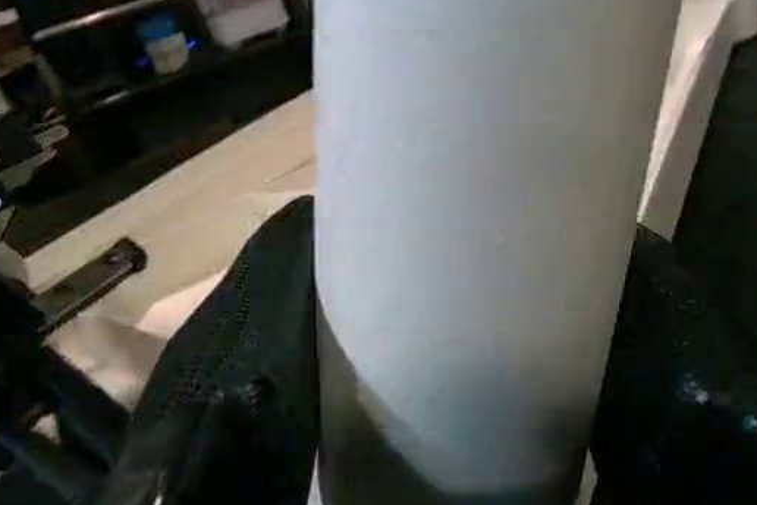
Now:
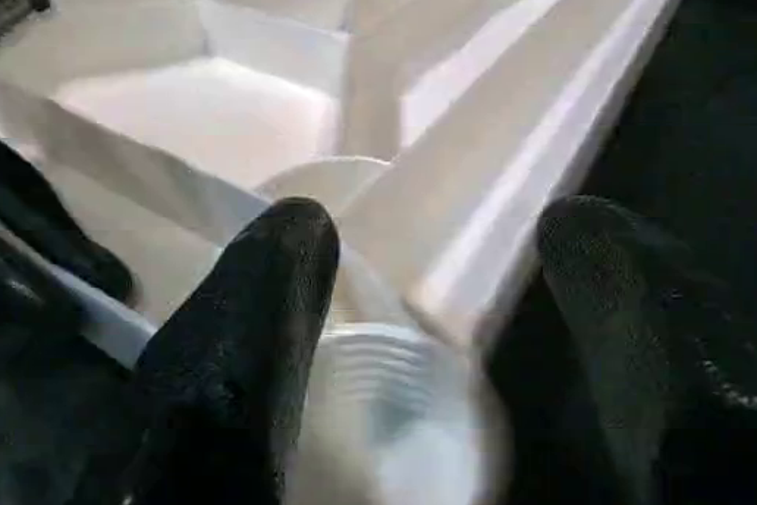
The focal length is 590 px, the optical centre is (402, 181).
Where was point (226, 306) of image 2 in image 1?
on the gripper
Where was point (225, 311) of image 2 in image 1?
on the gripper
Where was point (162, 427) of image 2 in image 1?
on the gripper
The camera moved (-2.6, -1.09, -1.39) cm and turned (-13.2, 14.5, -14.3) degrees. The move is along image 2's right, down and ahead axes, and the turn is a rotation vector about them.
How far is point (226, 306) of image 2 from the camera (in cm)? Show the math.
Match in image 1: it moves with the camera, so can't triangulate
Depth ≈ 7.5 cm
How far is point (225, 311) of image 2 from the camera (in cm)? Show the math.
Match in image 1: it moves with the camera, so can't triangulate
Depth ≈ 7.4 cm
